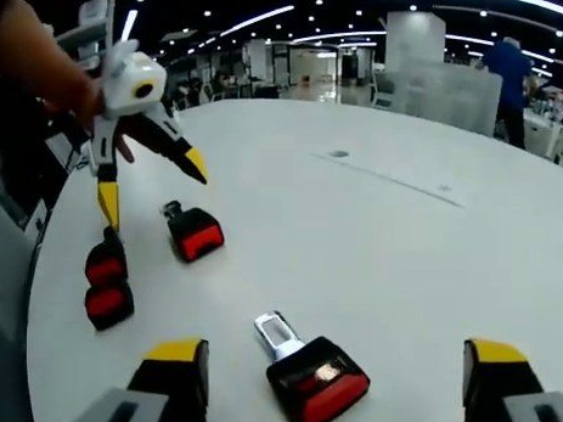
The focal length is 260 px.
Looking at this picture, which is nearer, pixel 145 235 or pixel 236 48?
pixel 145 235

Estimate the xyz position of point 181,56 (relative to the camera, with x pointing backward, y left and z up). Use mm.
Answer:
(-5676, 2870, 4152)

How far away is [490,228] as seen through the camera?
0.818 ft

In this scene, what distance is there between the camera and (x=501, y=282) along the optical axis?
6.90 inches

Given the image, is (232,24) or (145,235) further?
(232,24)

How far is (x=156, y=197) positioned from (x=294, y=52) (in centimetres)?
656.7

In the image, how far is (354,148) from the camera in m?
0.524

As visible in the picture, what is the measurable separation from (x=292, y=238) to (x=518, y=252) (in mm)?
274

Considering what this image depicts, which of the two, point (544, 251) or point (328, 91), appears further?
point (328, 91)

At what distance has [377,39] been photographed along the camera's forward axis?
493.5 cm

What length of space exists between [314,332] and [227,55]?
23.483ft

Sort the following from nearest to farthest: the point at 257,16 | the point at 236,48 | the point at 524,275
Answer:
the point at 524,275 < the point at 257,16 < the point at 236,48

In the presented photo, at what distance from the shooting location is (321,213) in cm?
31.4

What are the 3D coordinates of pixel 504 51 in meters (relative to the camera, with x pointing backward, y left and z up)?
(-1.305, -1.880, 1.542)

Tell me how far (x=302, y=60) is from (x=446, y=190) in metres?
6.522

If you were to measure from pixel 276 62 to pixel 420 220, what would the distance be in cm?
672.1

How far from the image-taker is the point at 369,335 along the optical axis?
165mm

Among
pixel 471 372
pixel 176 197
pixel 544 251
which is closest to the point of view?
pixel 471 372

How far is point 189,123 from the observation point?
1056 millimetres

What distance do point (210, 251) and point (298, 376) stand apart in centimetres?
18.0

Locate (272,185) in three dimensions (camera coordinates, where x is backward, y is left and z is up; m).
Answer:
(-0.397, 0.014, 0.039)

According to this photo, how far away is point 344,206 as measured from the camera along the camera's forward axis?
1.063 ft

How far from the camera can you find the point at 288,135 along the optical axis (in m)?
0.650
